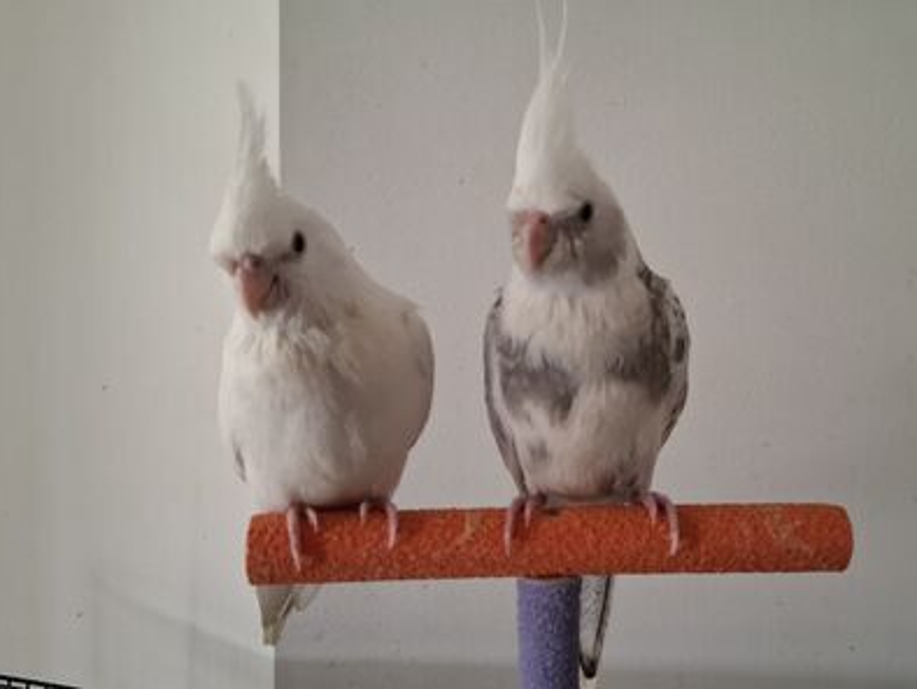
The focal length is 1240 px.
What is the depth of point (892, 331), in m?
0.636
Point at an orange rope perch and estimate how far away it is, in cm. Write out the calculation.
Pixel: (555, 543)
Endpoints: (247, 557), (852, 538)
Apparent size = sqrt((852 - 247)^2 + (557 - 538)^2) = 605 px
Real size: about 22.5 cm
Distance = focal length * real size / apparent size = 1240 * 22.5 / 605 = 46.1 cm
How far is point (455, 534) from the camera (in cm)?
46.1
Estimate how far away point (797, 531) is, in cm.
45.8
